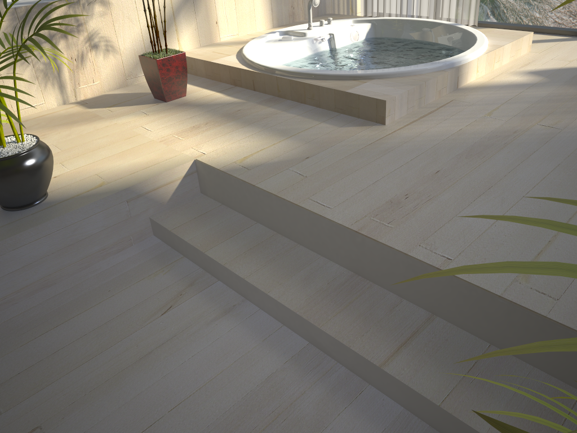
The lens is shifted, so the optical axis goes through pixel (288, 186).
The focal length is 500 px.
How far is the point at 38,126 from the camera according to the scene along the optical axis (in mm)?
2771

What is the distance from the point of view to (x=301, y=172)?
203 cm

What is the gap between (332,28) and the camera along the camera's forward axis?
152 inches

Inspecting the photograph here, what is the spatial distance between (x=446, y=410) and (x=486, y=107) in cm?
172

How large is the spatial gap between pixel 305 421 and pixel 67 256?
114cm

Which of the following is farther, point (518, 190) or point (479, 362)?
point (518, 190)

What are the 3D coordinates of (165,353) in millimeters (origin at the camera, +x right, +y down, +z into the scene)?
(-388, 528, 1580)

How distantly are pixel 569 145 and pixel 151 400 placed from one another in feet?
6.11

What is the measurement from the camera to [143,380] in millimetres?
1490

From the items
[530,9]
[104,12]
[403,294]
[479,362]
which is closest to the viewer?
[479,362]

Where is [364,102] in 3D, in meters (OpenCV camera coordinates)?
(0.38, -0.41, 2.45)

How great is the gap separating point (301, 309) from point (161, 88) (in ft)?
5.98

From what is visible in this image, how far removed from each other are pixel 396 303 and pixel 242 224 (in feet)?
2.43

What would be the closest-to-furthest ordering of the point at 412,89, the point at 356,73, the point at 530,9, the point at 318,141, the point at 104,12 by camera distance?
the point at 318,141 → the point at 412,89 → the point at 356,73 → the point at 104,12 → the point at 530,9

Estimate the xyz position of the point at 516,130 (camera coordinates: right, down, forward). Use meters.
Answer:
(1.03, -0.25, 2.25)

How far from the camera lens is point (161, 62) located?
9.32ft

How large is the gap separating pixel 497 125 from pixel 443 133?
264mm

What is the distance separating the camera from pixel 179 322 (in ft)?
5.57

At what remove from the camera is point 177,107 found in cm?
288

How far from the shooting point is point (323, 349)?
1527 mm

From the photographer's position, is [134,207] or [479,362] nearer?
[479,362]

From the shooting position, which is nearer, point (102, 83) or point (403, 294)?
point (403, 294)

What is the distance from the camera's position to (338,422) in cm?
132
